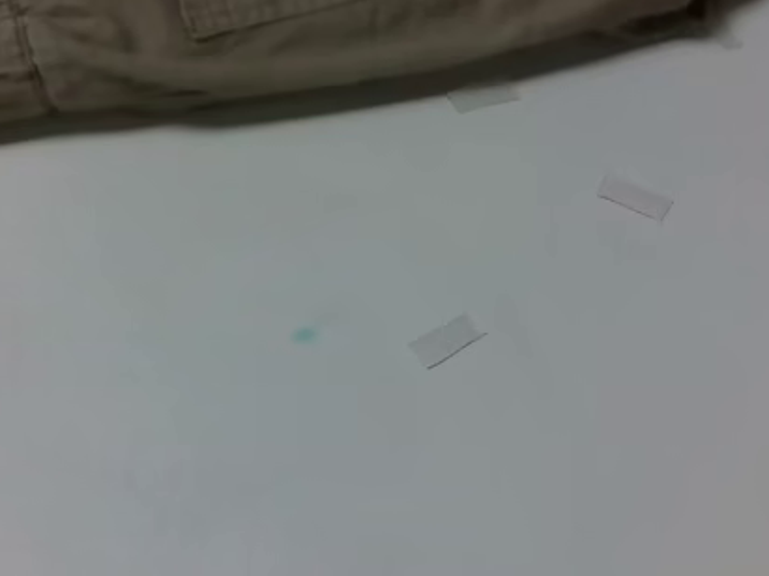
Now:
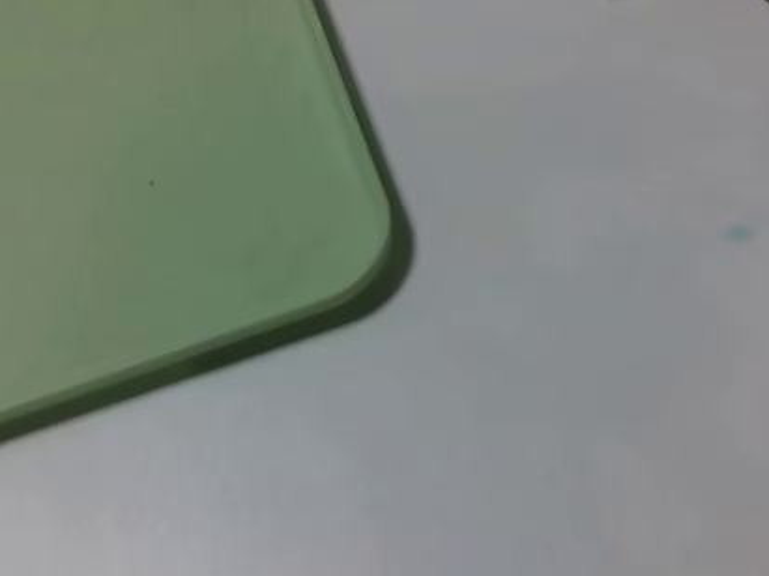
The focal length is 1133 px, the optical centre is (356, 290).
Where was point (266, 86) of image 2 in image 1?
out of view
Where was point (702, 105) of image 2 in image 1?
[273, 212]
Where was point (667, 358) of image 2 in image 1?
[235, 457]
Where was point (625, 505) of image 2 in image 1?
out of view
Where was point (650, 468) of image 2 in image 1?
[215, 568]
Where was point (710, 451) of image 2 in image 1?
[272, 547]
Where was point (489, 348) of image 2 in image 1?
[58, 454]
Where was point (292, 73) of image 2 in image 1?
out of view
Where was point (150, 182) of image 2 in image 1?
out of view
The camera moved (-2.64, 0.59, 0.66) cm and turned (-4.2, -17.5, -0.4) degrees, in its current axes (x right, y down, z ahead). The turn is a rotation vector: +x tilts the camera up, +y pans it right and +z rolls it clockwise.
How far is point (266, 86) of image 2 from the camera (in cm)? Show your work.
Match in image 1: out of view, so can't triangulate
Estimated depth ≈ 47.2 cm
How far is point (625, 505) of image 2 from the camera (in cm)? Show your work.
Match in image 1: out of view, so can't triangulate
Estimated depth ≈ 36.2 cm
